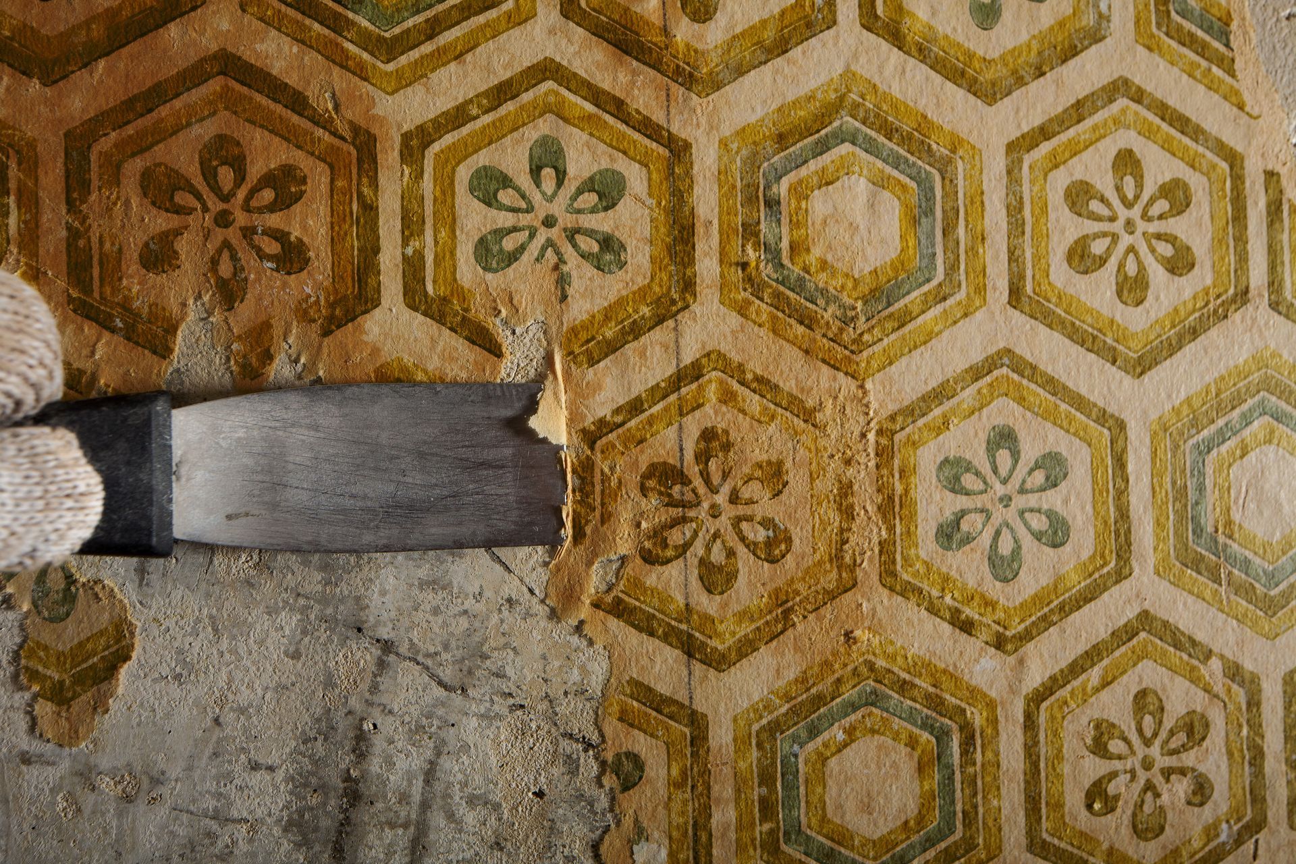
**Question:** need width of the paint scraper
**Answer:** 3.4cm

